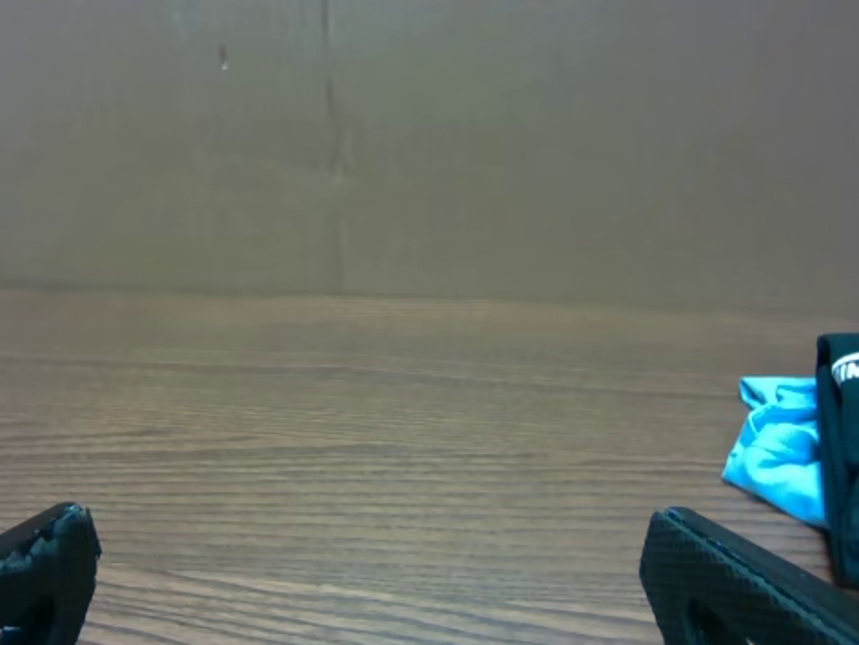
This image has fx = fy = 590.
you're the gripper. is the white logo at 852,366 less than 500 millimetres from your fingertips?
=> yes
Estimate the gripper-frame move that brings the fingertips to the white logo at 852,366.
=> 290 millimetres to the right; 99 millimetres down; 239 millimetres forward
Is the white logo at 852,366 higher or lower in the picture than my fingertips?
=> higher
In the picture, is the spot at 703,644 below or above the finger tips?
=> below
